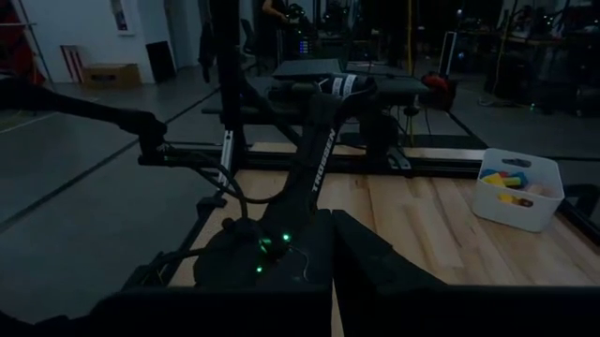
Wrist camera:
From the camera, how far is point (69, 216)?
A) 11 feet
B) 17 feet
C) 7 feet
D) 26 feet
C) 7 feet

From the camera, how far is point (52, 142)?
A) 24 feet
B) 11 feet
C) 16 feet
B) 11 feet

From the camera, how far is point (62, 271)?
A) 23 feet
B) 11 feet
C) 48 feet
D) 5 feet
D) 5 feet

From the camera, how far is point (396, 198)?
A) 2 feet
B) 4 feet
A) 2 feet

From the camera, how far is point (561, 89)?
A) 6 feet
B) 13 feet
B) 13 feet

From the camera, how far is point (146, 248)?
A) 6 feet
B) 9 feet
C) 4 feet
A) 6 feet

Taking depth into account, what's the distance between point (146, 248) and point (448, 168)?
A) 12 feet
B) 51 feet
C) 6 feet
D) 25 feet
C) 6 feet

